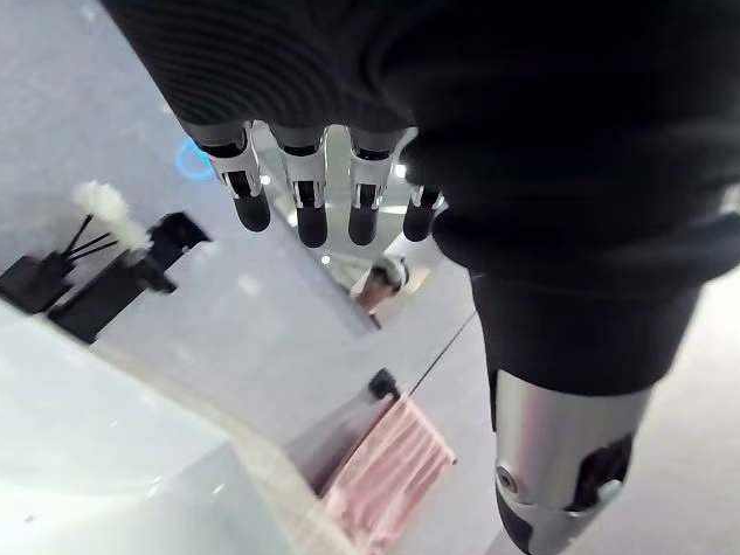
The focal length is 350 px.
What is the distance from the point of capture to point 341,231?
617mm

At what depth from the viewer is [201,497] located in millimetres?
359

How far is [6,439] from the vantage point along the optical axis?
0.949ft

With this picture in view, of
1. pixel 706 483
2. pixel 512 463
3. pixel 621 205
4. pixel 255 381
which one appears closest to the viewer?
pixel 621 205

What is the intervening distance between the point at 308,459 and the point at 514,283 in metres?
0.729

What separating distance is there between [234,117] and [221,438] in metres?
0.431

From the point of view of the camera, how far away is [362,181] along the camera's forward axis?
17.2cm

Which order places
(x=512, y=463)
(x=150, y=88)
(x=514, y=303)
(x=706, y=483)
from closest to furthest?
1. (x=514, y=303)
2. (x=512, y=463)
3. (x=150, y=88)
4. (x=706, y=483)

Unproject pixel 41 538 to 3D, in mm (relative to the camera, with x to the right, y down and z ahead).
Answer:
(-263, 209, 274)

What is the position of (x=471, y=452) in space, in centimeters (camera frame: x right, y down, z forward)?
(31.1, 54.0, 105.9)

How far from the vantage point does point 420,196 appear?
170 millimetres

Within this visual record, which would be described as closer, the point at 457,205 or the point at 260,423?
the point at 457,205

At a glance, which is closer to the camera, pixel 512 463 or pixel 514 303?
pixel 514 303

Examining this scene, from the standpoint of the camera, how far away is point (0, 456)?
0.286 m

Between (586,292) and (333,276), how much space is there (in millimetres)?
584

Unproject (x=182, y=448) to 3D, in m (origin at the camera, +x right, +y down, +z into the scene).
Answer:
(-0.211, 0.193, 0.396)

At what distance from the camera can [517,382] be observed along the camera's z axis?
81mm

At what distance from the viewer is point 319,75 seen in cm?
7.2

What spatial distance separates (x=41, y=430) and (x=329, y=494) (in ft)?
1.607

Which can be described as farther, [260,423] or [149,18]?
[260,423]

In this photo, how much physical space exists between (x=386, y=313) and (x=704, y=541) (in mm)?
1315

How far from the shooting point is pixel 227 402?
0.564 metres

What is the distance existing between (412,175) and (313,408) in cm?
67.0
